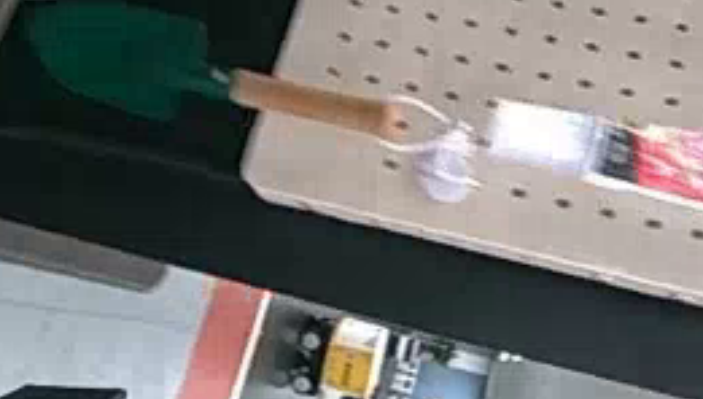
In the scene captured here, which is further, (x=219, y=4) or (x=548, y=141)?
(x=219, y=4)

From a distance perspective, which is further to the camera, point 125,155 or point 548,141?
point 125,155

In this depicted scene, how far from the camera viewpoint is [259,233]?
435 millimetres

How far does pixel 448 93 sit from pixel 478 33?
0.055 metres

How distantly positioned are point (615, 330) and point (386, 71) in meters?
0.238

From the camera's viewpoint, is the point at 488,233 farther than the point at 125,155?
No

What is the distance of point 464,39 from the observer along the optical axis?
0.426 metres

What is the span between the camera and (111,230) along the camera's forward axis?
0.457 m

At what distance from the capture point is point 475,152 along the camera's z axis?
1.305ft

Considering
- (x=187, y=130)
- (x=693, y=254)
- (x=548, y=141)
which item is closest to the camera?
(x=548, y=141)

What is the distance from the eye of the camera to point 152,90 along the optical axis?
13.35 inches

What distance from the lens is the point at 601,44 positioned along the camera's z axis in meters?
0.410

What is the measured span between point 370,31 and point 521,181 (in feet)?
0.525

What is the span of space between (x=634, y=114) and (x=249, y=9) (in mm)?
313

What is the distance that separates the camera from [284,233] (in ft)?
1.417

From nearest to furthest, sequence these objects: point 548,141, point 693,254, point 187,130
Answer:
point 548,141
point 693,254
point 187,130

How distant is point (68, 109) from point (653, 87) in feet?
1.482

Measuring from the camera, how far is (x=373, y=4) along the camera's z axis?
0.445 m

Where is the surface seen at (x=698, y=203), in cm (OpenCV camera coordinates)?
(16.9, 0.2, 27.0)

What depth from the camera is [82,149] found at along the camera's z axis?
0.479 metres

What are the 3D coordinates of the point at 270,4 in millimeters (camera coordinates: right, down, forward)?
(-66, -163, 490)

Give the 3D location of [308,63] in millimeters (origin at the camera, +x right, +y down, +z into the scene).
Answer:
(-31, -101, 434)

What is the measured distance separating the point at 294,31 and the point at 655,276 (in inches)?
12.07
